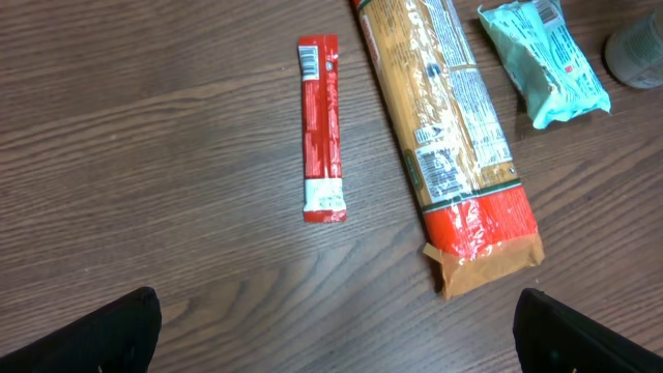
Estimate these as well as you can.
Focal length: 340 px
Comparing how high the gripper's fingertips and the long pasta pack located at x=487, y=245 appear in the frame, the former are lower.
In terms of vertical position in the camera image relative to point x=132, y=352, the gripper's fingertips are further up.
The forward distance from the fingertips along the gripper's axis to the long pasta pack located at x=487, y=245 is 14 cm.
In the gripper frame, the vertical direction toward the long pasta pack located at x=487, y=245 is down.
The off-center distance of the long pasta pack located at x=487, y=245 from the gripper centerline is 12 cm right.
